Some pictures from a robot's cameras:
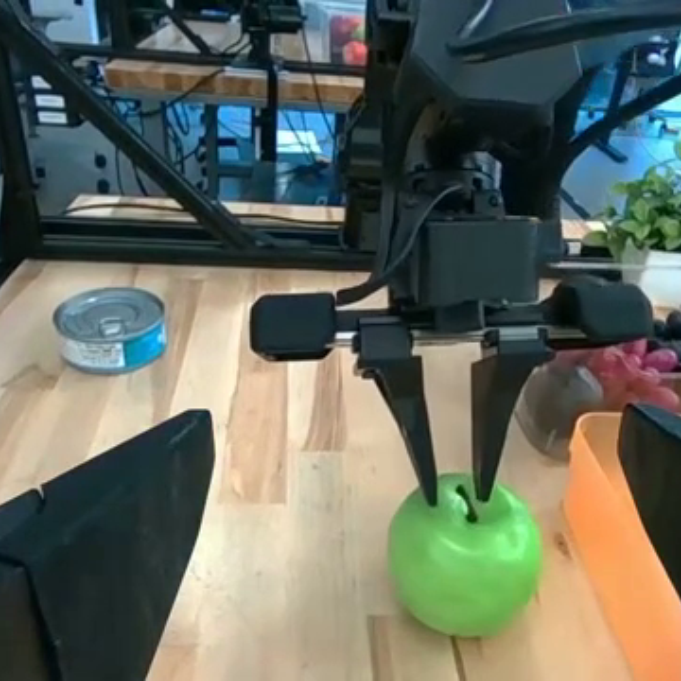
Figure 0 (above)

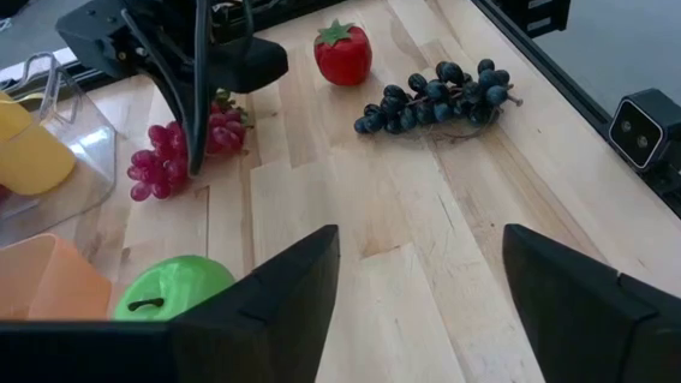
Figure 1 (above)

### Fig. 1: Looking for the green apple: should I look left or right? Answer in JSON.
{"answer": "left"}

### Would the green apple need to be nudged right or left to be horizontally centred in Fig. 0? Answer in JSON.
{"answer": "left"}

